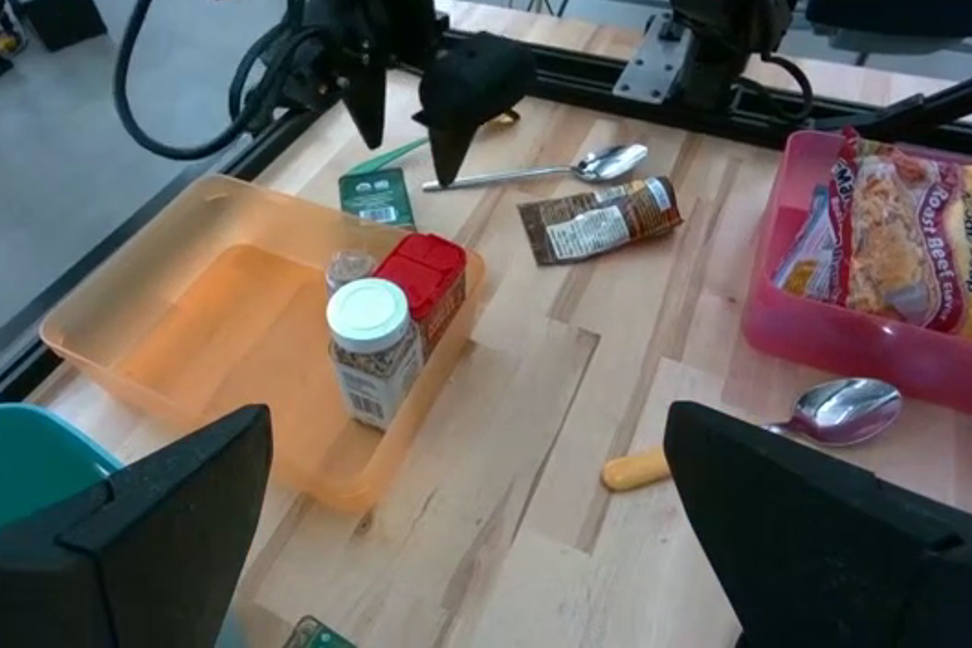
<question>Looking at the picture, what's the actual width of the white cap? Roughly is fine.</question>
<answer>4 centimeters.</answer>
